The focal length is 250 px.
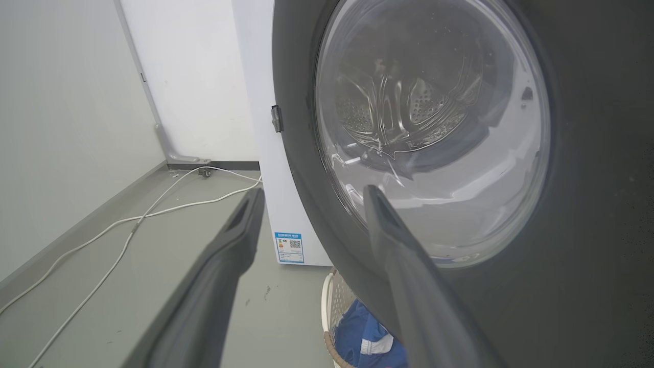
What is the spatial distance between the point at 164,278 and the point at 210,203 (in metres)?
0.361

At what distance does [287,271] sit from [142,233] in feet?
1.885

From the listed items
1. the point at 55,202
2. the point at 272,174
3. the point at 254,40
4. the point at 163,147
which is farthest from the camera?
the point at 163,147

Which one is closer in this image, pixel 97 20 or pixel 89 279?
pixel 89 279

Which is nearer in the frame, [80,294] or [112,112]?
[80,294]

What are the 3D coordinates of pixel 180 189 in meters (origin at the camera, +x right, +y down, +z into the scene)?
(-0.649, 0.054, 1.123)

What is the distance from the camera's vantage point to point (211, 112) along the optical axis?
110.2 cm

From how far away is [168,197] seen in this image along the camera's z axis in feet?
3.528

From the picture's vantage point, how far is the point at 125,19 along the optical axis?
92.4cm

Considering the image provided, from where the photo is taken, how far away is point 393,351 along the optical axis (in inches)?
17.12

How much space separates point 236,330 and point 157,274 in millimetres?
334

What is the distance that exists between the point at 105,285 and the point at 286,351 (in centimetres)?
57.8

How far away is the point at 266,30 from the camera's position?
0.395 metres

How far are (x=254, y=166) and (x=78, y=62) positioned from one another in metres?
0.724

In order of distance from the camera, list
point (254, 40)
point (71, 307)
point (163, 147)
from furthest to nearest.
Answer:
1. point (163, 147)
2. point (71, 307)
3. point (254, 40)

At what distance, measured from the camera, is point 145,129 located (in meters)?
1.081

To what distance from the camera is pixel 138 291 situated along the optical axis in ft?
2.204

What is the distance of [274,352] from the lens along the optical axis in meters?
0.524

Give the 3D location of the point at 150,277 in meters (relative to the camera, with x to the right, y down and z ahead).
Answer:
(-0.502, 0.288, 0.711)

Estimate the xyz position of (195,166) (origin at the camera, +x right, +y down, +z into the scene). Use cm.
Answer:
(-63.7, -5.5, 123.6)

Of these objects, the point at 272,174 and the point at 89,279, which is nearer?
the point at 272,174

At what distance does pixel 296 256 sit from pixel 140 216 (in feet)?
2.336

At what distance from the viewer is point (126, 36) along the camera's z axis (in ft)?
3.086
